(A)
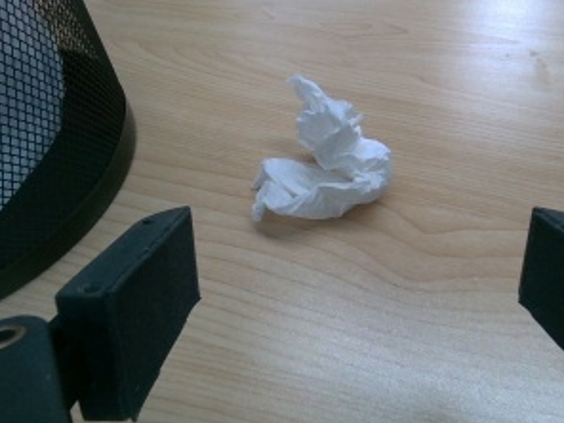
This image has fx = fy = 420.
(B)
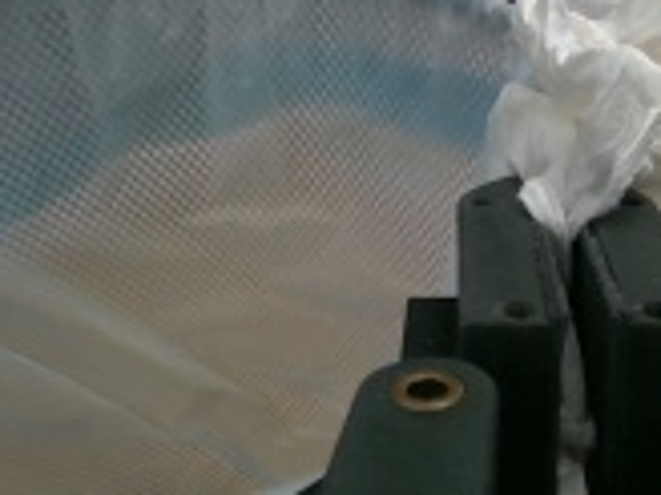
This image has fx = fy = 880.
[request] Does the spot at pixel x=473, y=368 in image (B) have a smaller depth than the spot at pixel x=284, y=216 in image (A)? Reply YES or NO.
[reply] YES
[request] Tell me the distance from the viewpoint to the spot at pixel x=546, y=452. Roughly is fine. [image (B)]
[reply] 8 centimetres
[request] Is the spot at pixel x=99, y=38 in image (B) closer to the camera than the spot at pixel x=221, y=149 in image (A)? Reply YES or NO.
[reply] NO
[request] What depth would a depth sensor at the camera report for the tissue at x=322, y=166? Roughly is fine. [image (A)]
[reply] 18 centimetres
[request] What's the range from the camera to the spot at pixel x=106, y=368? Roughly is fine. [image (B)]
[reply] 32 centimetres
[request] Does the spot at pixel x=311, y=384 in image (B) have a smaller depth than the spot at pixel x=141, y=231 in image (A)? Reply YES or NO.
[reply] NO
